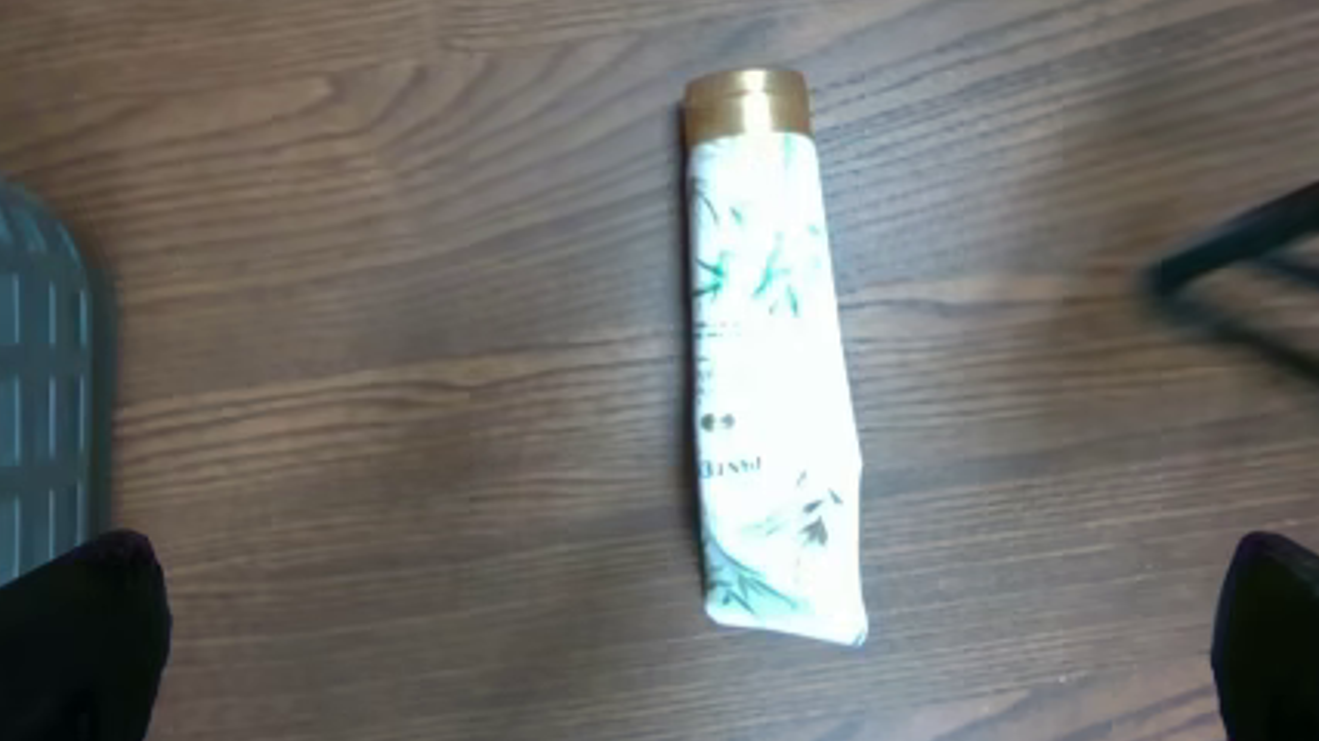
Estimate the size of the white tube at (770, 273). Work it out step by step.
Real span ≈ 20.3 cm
Endpoints: (763, 71), (785, 632)
Span in the image = sqrt((785 - 763)^2 + (632 - 71)^2) = 561 px
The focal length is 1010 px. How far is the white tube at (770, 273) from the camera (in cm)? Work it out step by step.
Depth = focal length * real span / span in the image = 1010 * 20.3 / 561 = 36.5 cm
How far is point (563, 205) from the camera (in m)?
0.406
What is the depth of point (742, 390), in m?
0.355
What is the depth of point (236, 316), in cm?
39.8
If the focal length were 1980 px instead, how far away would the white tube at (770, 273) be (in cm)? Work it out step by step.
Depth = focal length * real span / span in the image = 1980 * 20.3 / 561 = 71.6 cm
